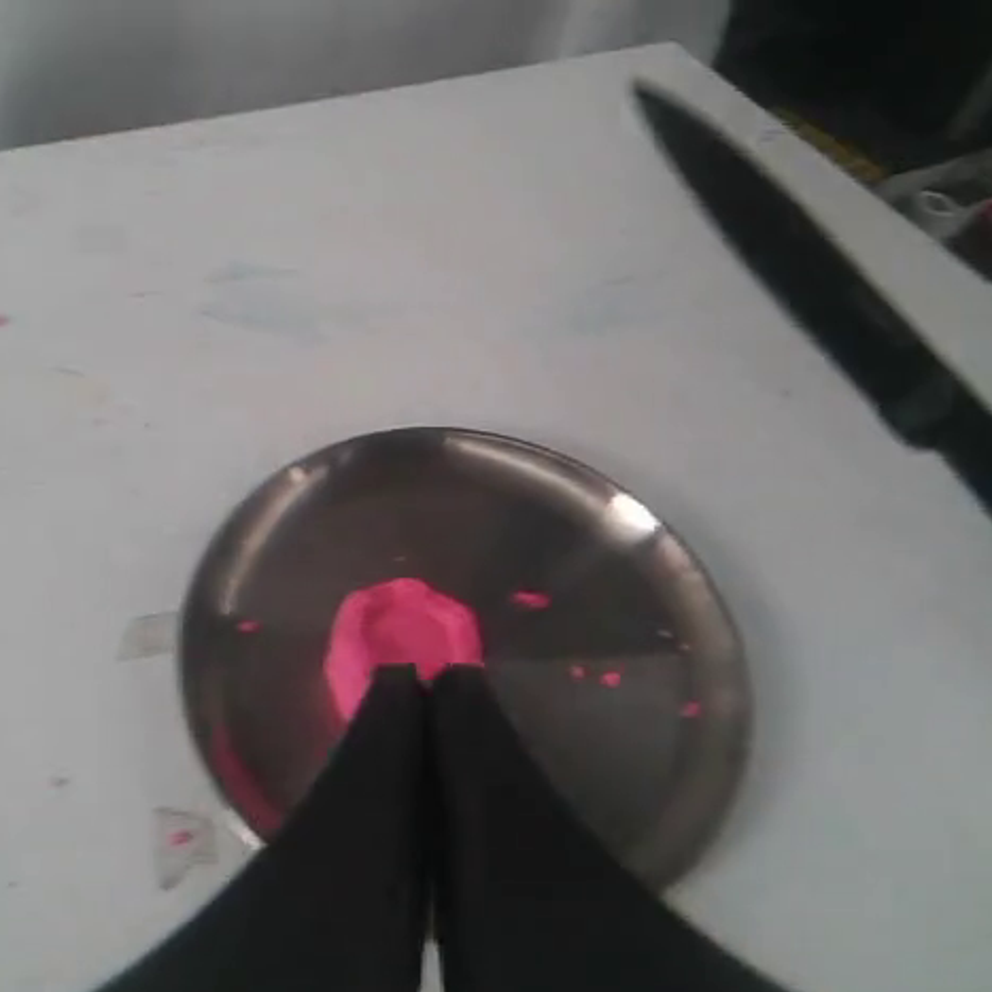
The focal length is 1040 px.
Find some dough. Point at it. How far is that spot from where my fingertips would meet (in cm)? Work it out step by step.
Where the fingertips would meet: pixel (428, 740), depth ≈ 12.0 cm
Dough: pixel (406, 627), depth ≈ 44.6 cm
Ahead = object depth - fingertip depth = 44.6 - 12.0 = 32.6 cm
Right of the fingertips ≈ -0.5 cm
Down from the fingertips ≈ 3.9 cm
Straight-line distance = √(ahead² + right² + down²) = √(32.6² + (-0.5)² + 3.9²) = 32.8 cm
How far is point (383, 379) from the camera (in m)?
0.588
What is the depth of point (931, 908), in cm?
42.7
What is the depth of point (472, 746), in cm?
9.5
